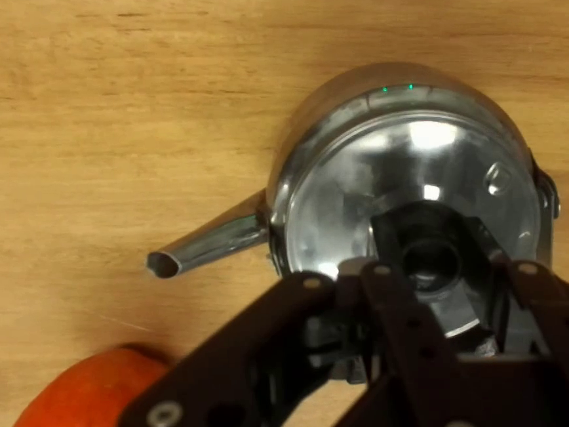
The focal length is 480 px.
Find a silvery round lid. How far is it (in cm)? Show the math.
Position in the image: (419, 154)
Opposite edges: (289, 200), (532, 177)
Apparent size = sqrt((532 - 289)^2 + (200 - 177)^2) = 244 px
Actual size ≈ 8.5 cm
Depth = focal length * actual size / apparent size = 480 * 8.5 / 244 = 16.7 cm
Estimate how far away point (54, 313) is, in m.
0.273
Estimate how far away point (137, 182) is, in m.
0.245
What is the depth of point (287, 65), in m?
0.226
